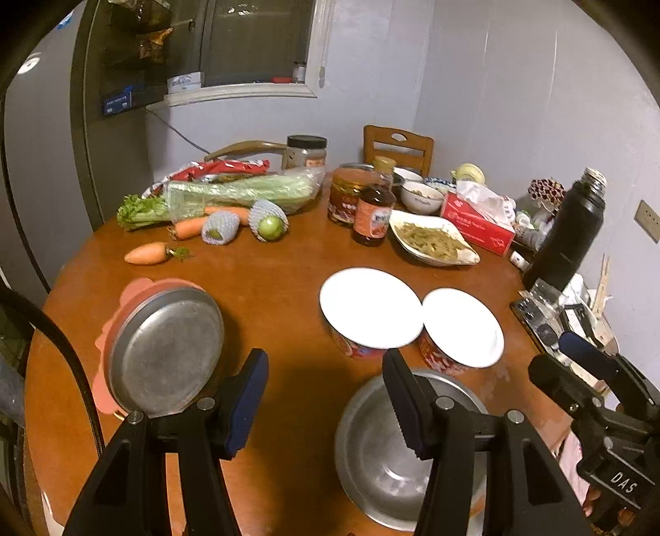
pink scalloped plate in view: Yes.
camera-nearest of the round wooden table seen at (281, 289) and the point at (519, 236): round wooden table seen at (281, 289)
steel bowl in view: Yes.
